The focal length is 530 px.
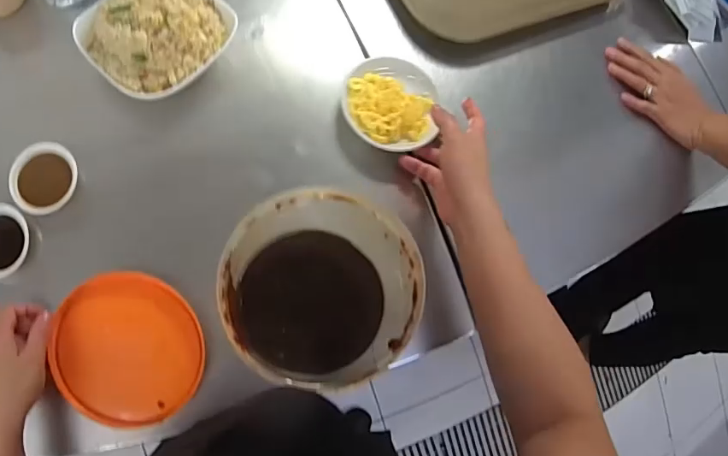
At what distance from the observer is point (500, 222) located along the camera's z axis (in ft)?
1.439

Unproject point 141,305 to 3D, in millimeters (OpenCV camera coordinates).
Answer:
(-197, 75, 444)

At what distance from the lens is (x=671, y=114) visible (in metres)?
0.635

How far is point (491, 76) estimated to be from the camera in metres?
0.618

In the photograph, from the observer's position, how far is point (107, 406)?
43.4cm

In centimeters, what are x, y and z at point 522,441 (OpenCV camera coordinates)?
(13.3, 17.1, 38.5)

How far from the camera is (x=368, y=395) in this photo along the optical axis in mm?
1441

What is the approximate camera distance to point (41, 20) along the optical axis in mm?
519

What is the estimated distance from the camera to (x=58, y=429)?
0.434 meters

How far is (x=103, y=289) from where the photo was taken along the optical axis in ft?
1.435

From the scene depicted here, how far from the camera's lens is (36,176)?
44.2 cm

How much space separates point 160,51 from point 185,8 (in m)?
0.059

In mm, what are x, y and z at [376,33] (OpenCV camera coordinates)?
(20, -228, 598)

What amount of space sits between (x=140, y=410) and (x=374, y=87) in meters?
0.402
